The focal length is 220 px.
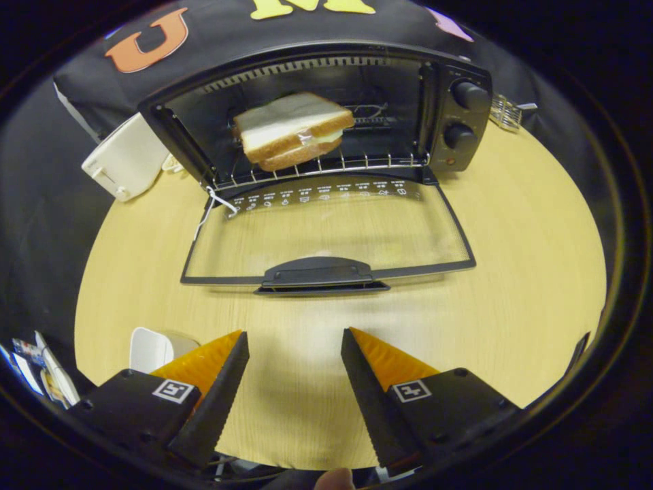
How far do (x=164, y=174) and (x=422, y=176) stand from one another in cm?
46.2

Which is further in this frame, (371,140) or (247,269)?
(371,140)

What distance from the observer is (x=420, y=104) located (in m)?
0.15

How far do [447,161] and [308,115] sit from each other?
16.3cm

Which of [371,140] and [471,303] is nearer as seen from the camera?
[471,303]

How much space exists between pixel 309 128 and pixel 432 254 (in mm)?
177

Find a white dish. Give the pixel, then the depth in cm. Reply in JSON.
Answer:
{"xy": [152, 349], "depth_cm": 15.8}

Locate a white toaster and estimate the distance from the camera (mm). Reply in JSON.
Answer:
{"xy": [125, 163], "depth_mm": 241}

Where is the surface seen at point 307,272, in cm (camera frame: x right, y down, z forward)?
(-1.3, 2.3, 15.9)

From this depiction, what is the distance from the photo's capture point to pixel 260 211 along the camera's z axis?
0.25 m

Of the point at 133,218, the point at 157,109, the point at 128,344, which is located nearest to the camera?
the point at 157,109

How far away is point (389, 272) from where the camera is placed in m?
0.16

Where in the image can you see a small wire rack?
(506,112)

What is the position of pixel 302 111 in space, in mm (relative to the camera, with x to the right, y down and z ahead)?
(-19, -156, 182)

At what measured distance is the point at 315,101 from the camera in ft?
0.62

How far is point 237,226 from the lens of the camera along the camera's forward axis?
24.4 centimetres

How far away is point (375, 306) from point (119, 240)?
44.7cm

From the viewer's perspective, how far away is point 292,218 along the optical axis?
0.24 m

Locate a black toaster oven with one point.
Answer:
[462, 116]

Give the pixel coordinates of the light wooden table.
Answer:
(523,259)

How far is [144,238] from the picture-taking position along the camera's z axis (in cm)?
26.3

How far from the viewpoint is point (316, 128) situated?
17.2 centimetres
